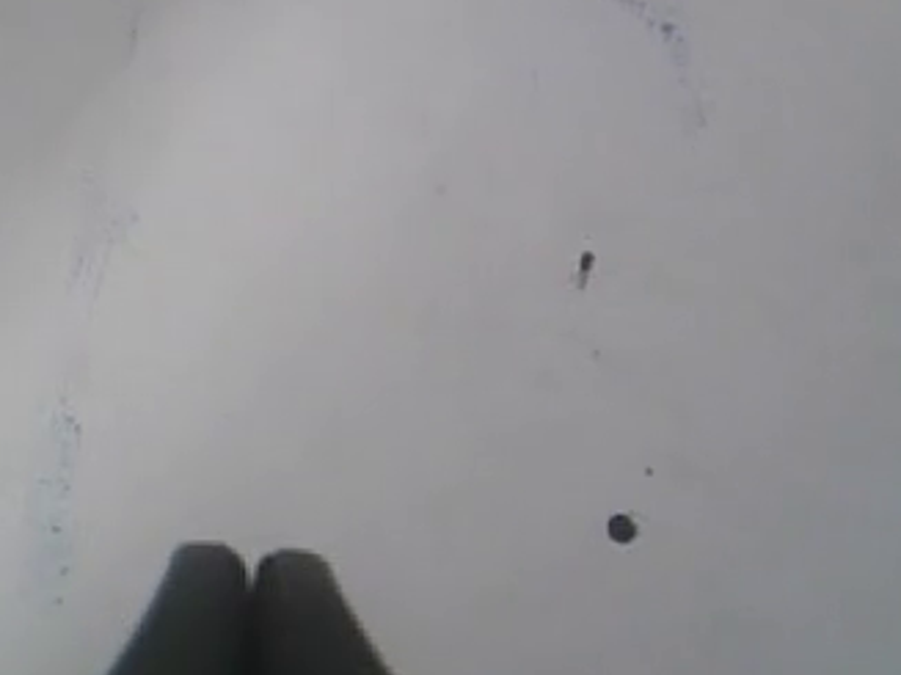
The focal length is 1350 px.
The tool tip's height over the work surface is 10.9 cm.
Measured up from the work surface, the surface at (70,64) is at 0.0 cm.
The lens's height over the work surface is 22.4 cm.
